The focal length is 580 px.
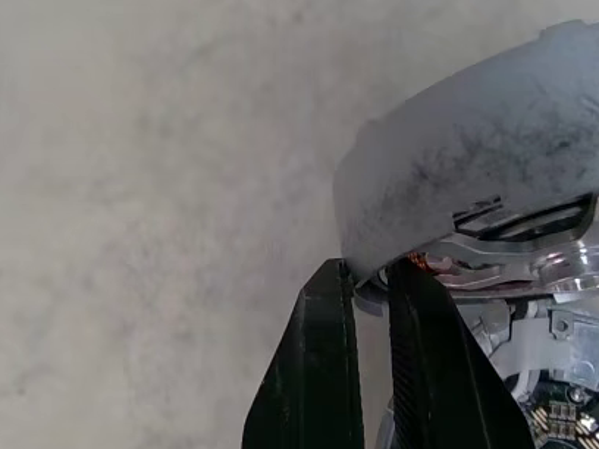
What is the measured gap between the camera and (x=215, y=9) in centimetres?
13.6

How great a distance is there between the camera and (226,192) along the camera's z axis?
14.4cm

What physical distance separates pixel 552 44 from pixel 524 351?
83 millimetres

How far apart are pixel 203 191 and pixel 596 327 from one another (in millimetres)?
95

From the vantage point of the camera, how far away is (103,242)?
138 millimetres

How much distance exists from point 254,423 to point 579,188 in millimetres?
45

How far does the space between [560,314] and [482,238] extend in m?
0.050

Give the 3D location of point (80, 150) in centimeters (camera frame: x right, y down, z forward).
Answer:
(-5.1, -1.7, 13.4)

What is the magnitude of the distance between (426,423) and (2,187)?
108mm

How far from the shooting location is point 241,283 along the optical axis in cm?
14.8

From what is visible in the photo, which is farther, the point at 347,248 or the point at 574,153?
the point at 347,248

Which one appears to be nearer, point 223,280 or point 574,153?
point 574,153

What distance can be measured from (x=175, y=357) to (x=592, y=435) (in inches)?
3.82

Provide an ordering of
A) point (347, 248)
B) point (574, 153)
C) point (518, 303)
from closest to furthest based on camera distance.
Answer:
point (574, 153)
point (347, 248)
point (518, 303)

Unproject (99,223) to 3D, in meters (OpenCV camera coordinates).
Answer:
(-0.047, 0.000, 0.137)

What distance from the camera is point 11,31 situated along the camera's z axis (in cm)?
12.6

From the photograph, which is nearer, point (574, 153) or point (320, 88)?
point (574, 153)

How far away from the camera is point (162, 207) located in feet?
0.460

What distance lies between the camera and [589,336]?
0.127 meters

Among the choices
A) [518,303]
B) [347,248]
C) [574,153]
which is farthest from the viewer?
[518,303]

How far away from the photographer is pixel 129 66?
0.438ft

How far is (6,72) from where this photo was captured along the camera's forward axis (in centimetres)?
12.7

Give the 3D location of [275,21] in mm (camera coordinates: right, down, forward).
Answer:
(-6, -50, 140)
